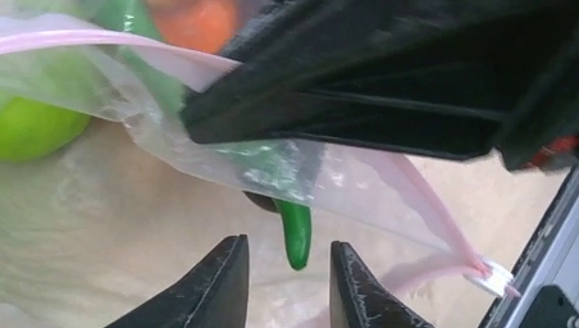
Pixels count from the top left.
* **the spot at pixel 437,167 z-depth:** 16.4 in.
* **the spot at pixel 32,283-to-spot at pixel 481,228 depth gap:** 6.0 in.
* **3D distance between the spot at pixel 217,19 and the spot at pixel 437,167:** 9.8 in.
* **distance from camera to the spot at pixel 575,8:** 3.7 in.
